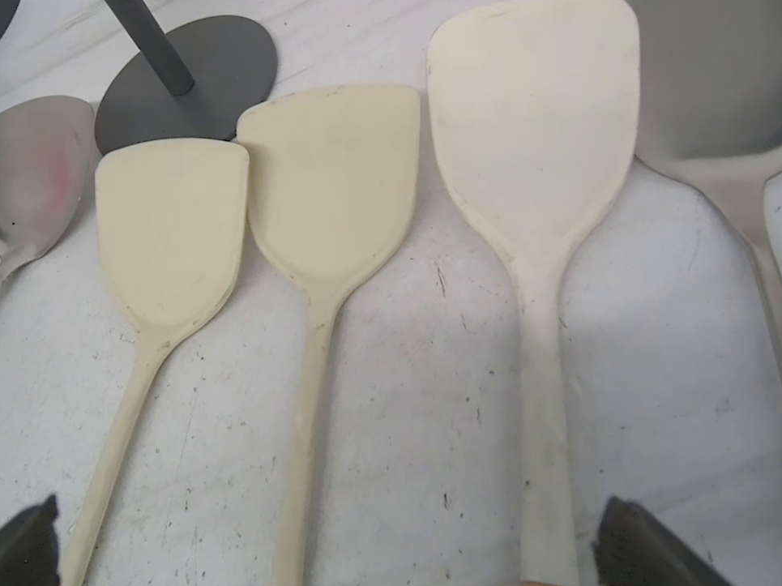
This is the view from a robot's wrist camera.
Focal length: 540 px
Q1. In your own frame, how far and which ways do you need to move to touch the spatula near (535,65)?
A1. right by 94 mm, then up by 38 mm, then forward by 193 mm

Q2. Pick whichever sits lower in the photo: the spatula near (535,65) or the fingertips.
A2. the fingertips

